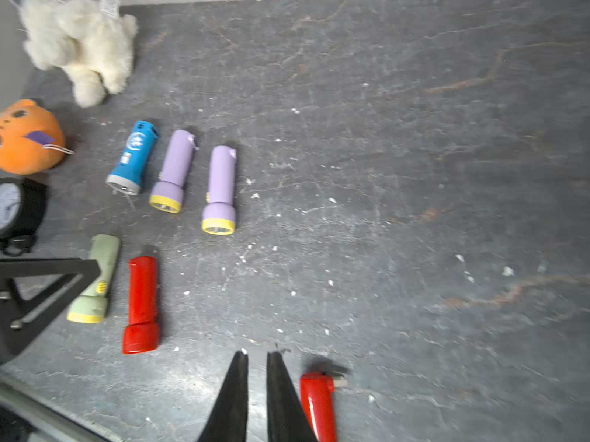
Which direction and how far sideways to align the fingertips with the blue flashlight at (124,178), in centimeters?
left: 21.4

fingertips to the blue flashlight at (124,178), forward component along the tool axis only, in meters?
0.307

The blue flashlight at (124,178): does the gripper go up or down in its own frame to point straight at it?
down

